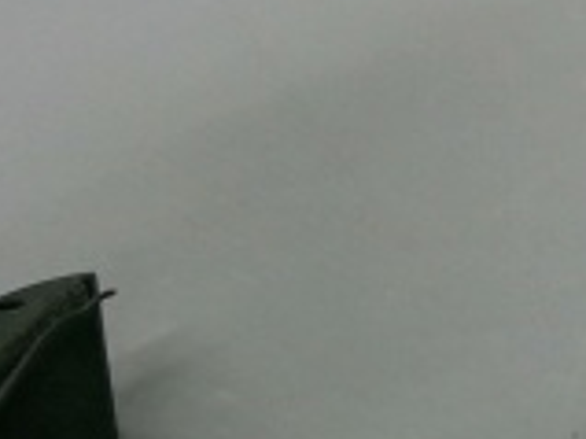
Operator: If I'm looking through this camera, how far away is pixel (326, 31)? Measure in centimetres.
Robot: 13.0
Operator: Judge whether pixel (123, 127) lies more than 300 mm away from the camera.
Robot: no
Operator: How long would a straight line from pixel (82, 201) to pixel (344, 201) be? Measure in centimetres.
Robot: 3.7
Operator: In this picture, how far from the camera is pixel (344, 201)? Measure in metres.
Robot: 0.115
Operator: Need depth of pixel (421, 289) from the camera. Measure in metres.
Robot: 0.107
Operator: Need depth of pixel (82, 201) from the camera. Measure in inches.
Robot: 4.7
